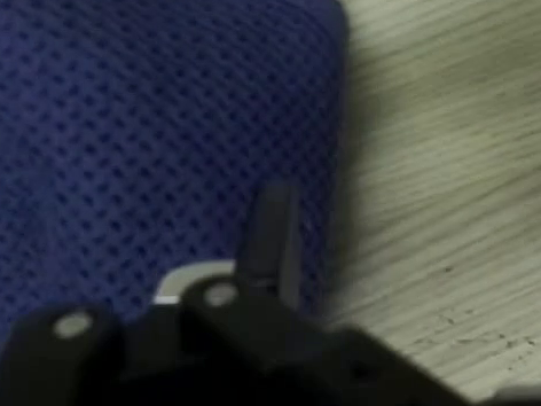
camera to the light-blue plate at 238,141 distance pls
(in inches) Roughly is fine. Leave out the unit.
Can't see any light-blue plate
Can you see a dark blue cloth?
Yes
